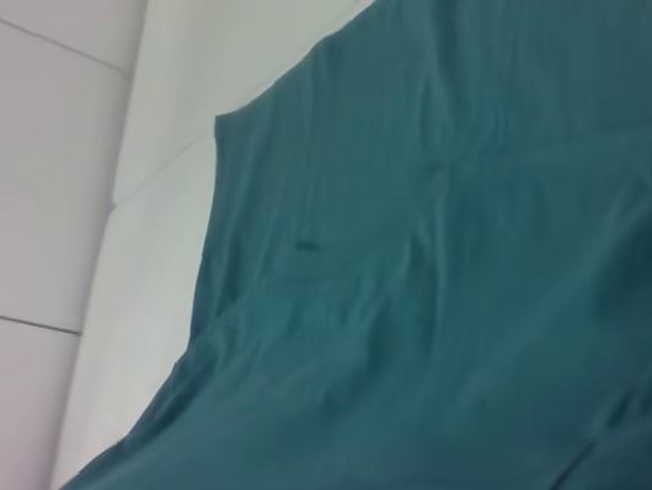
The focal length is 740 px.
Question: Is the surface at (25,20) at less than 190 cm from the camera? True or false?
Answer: True.

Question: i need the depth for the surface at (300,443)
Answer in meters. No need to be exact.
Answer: Roughly 0.44 m.

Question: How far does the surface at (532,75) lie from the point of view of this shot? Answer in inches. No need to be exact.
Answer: Roughly 15 in.

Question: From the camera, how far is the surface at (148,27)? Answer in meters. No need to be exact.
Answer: 1.14 m.

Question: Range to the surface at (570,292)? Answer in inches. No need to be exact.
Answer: 12 in.

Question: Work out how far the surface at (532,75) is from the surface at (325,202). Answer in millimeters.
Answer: It's about 191 mm.

